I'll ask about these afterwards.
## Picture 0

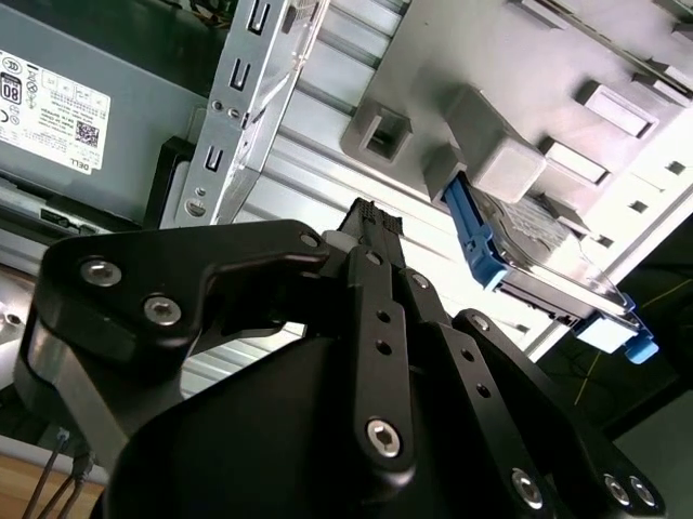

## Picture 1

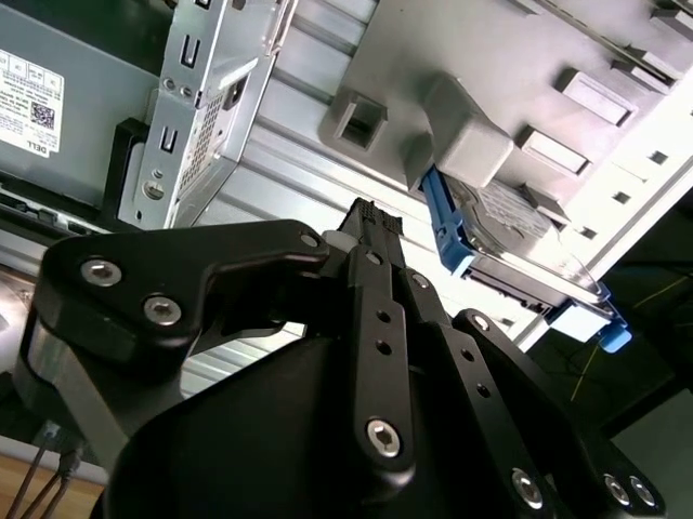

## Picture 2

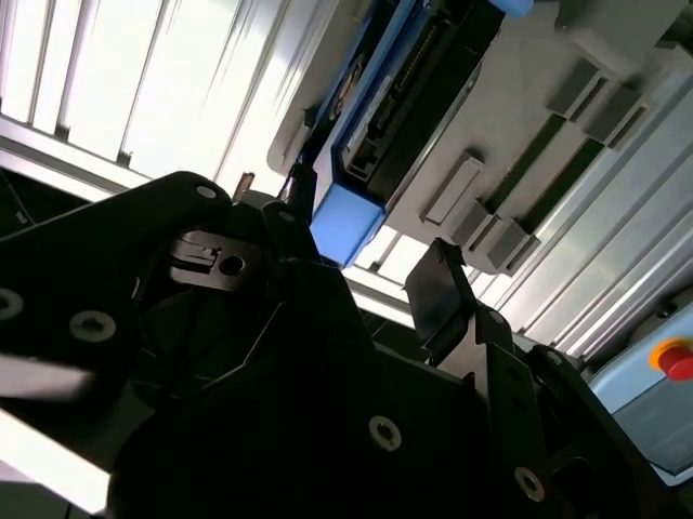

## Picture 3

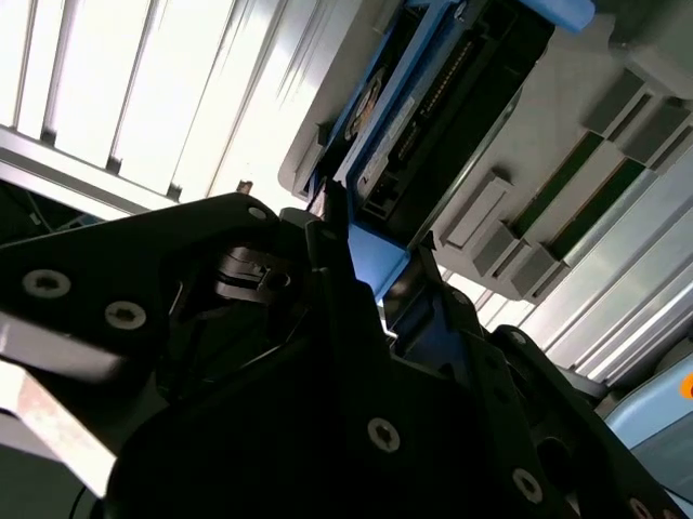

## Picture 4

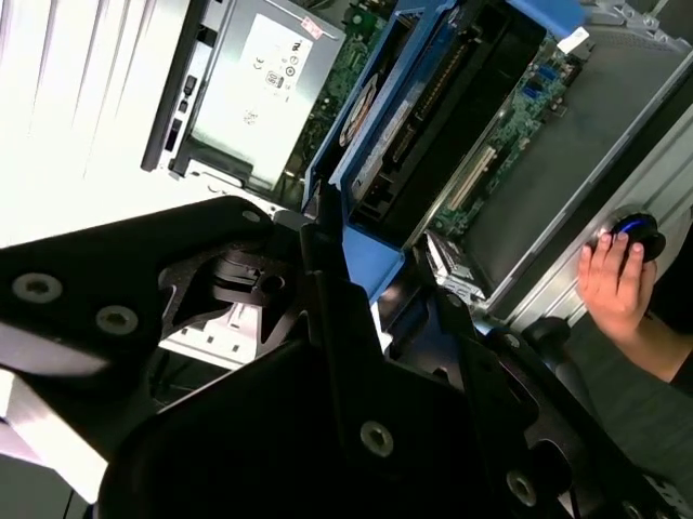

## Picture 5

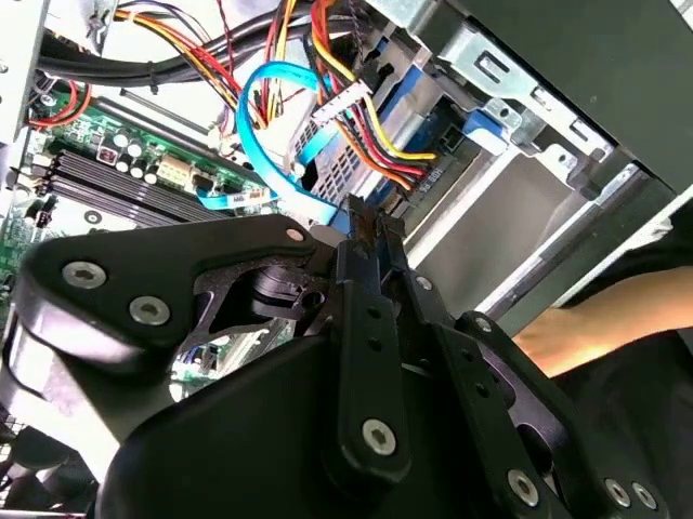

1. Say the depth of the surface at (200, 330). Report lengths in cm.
9.6
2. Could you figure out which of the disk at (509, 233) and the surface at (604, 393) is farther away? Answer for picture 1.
surface at (604, 393)
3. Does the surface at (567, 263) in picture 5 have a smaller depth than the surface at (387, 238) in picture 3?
no
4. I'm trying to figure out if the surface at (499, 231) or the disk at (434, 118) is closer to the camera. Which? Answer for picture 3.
disk at (434, 118)
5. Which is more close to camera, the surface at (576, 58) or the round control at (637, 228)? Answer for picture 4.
surface at (576, 58)
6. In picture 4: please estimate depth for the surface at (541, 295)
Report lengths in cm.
63.6
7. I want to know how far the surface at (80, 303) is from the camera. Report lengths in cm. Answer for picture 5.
6.4
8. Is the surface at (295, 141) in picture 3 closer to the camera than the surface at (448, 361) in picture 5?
no
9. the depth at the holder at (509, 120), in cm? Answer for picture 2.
28.5
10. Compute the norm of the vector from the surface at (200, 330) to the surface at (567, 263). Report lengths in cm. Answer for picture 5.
16.2
